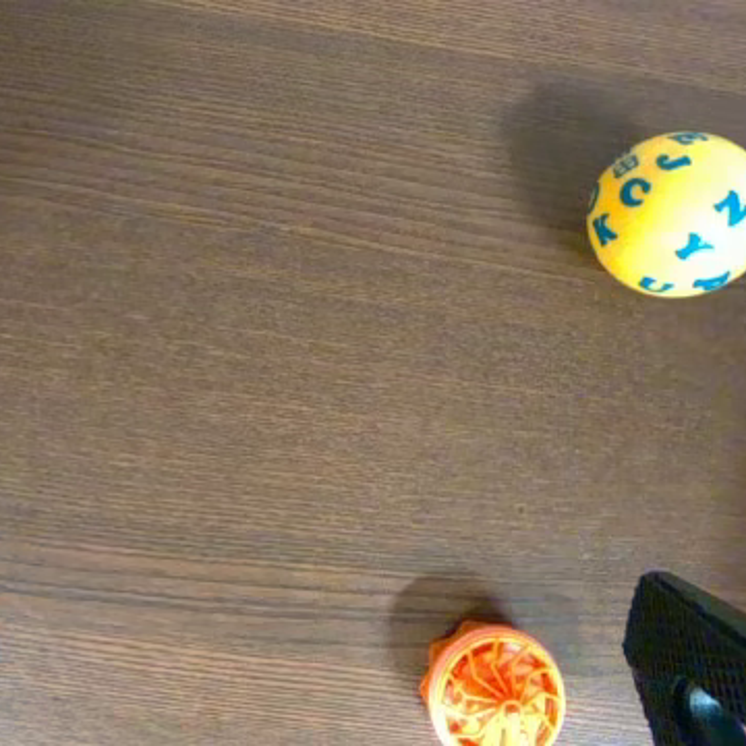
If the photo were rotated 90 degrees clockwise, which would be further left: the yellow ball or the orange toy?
The orange toy.
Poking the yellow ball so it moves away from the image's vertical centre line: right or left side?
Left.
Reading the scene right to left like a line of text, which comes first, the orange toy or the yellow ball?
The yellow ball.
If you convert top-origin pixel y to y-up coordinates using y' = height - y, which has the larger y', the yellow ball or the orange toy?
The yellow ball.
